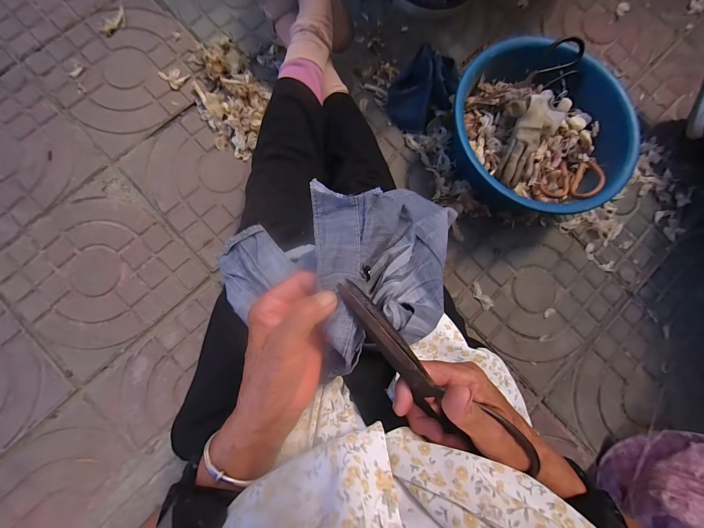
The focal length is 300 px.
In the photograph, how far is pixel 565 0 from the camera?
2.374 feet

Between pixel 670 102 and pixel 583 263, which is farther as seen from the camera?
pixel 670 102

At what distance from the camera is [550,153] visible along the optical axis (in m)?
0.567

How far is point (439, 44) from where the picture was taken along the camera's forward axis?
689mm

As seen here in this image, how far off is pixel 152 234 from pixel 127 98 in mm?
303

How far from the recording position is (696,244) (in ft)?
2.034

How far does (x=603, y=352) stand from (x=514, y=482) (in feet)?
1.824

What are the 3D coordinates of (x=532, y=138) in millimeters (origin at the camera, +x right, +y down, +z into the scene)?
(315, -219, 522)

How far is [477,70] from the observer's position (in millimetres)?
548

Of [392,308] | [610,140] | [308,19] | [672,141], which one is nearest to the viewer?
[392,308]

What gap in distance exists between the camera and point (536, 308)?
23.84 inches

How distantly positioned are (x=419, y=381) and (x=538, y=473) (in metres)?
0.110

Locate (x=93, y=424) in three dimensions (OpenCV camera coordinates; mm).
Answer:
(-470, 292, 544)

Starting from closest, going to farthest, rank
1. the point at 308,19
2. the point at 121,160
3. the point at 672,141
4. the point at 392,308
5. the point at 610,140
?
the point at 392,308 < the point at 308,19 < the point at 610,140 < the point at 121,160 < the point at 672,141

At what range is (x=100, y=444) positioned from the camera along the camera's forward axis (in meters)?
0.535

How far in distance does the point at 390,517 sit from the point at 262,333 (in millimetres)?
137

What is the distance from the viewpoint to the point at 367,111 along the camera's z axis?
0.657 m

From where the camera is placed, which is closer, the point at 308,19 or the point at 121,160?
the point at 308,19

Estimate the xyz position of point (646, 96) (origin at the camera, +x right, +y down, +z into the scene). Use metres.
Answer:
(0.681, -0.387, 0.692)

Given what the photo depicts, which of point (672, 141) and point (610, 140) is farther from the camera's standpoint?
point (672, 141)

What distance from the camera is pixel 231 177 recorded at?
620 millimetres

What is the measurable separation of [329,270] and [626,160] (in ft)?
2.022

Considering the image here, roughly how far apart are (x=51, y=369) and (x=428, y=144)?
857mm
